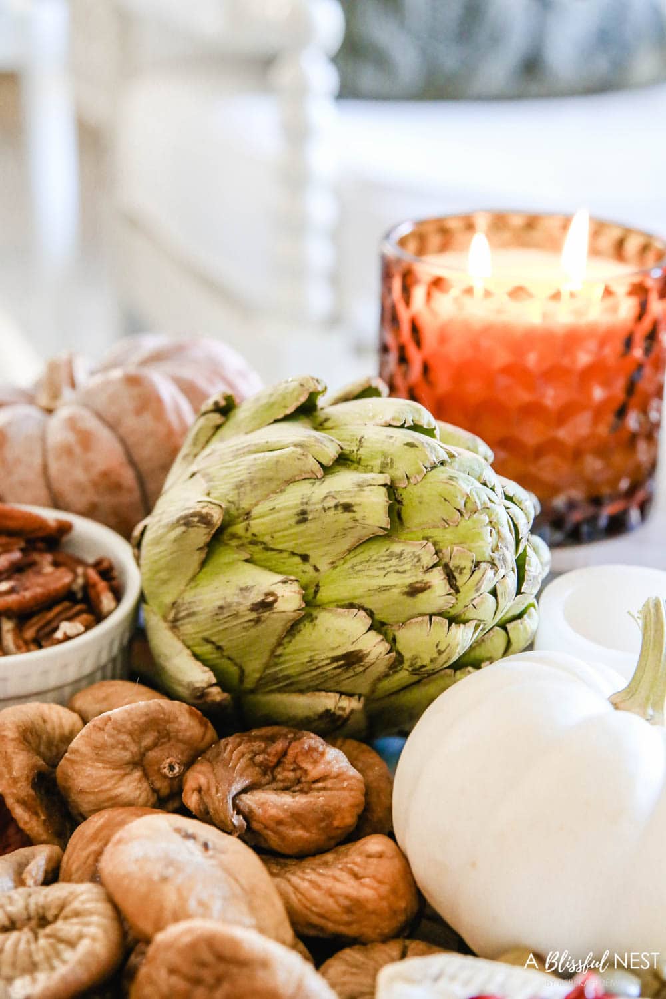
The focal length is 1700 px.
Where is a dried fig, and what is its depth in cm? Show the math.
Location: (189, 878)
Edges: (103, 854), (283, 904)
Span in pixels = √((283 − 103)² + (904 − 854)²) = 187 px
Real span ≈ 4.0 cm
Distance from the camera = focal length × real span ÷ span in pixels = 1700 × 4.0 ÷ 187 = 36.4 cm
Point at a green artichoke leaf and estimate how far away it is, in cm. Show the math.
Location: (315, 523)
Edges: (229, 543), (386, 495)
Span in pixels = √((386 − 229)² + (543 − 495)²) = 164 px
Real span ≈ 4.1 cm
Distance from the camera = focal length × real span ÷ span in pixels = 1700 × 4.1 ÷ 164 = 42.5 cm
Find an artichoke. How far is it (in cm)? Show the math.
Location: (332, 559)
Edges: (144, 571), (545, 547)
Span in pixels = √((545 − 144)² + (571 − 547)²) = 402 px
Real span ≈ 10.1 cm
Distance from the camera = focal length × real span ÷ span in pixels = 1700 × 10.1 ÷ 402 = 42.7 cm
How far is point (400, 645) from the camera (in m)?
0.421
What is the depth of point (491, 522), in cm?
42.4
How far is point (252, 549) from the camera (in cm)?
42.8
